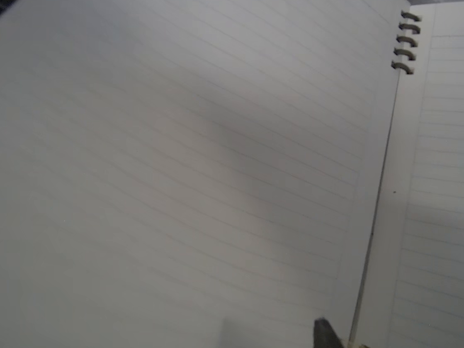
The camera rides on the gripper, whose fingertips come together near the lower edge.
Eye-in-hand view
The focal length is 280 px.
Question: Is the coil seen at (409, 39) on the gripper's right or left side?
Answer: right

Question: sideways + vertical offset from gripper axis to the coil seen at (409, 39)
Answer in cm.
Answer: 9.7 centimetres to the right, 8.2 centimetres up

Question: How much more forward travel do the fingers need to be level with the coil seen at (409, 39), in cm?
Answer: about 16.3 centimetres

